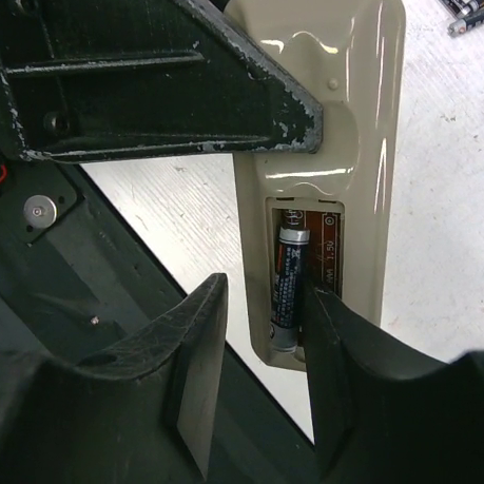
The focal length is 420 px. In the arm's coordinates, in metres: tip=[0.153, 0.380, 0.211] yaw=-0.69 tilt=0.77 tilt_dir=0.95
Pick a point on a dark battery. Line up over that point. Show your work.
Dark battery: at (464, 10)
Going straight down, the gripper lands at: (262, 281)
Offset right in the picture ≈ 0.138 m
Offset up in the picture ≈ 0.171 m
Picture right, in the arm's axes = (cos(yaw), sin(yaw)) = (cos(-0.69), sin(-0.69)) = (0.771, -0.637)
Picture up, in the arm's axes = (-sin(yaw), cos(yaw)) = (0.637, 0.771)
Move = offset right × picture right + offset up × picture up = 0.138 × (0.771, -0.637) + 0.171 × (0.637, 0.771) = (0.215, 0.044) m
Goal = tip + move = (0.153, 0.380) + (0.215, 0.044) = (0.368, 0.424) m
Length of the move = √(0.215² + 0.044²) = 0.219 m
Lined up to begin with (within 0.02 m)? 0.219 ≥ 0.02, so no
